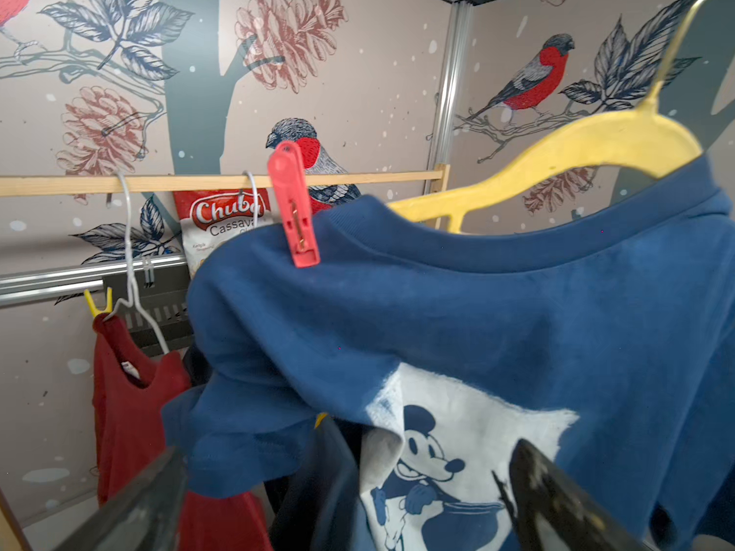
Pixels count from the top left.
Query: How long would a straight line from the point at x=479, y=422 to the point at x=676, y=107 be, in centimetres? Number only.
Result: 67.0
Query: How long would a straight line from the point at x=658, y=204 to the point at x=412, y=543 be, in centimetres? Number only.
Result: 26.7
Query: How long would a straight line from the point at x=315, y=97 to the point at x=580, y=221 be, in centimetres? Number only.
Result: 63.3
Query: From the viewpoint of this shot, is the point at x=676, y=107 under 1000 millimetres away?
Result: yep
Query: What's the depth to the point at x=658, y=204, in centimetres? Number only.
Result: 17.6
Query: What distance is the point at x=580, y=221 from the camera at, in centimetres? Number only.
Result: 18.4
